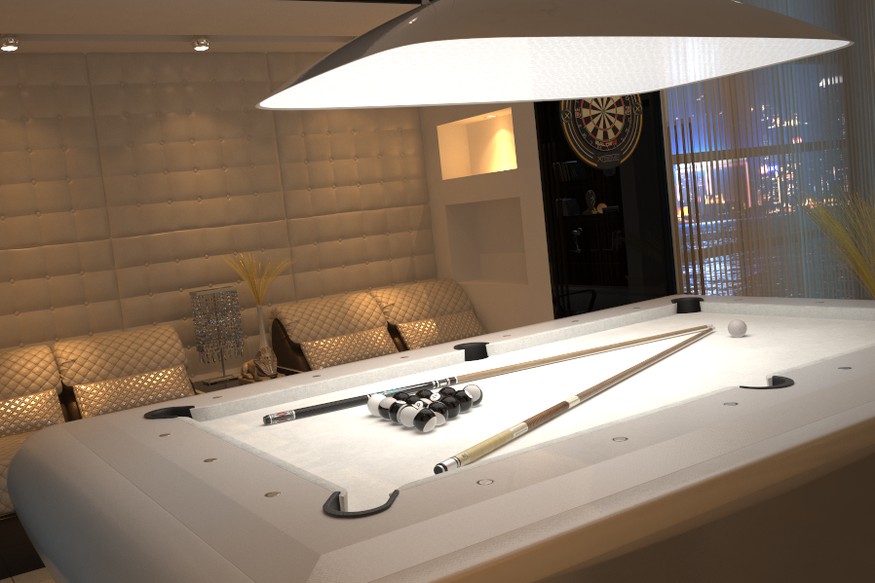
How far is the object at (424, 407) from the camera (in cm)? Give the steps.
Edge pixels: (368, 409), (482, 397)
Real span ≈ 28.9 cm
Span in pixels = √((482 - 368)² + (409 - 397)²) = 115 px
Focal length ≈ 860 px
Depth = focal length · real span / span in pixels = 860 · 28.9 / 115 = 216.1 cm
